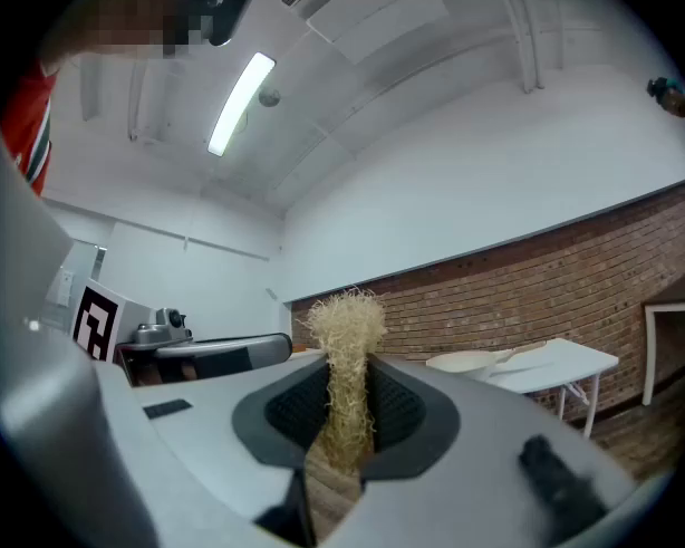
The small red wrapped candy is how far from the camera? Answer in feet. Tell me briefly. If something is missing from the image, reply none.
none
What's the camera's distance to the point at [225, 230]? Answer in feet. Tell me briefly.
The depth is 7.5 feet.
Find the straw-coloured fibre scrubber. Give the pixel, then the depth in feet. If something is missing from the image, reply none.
[346, 366], 0.3 feet
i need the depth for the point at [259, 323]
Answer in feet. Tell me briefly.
The camera is 7.7 feet from the point at [259, 323].
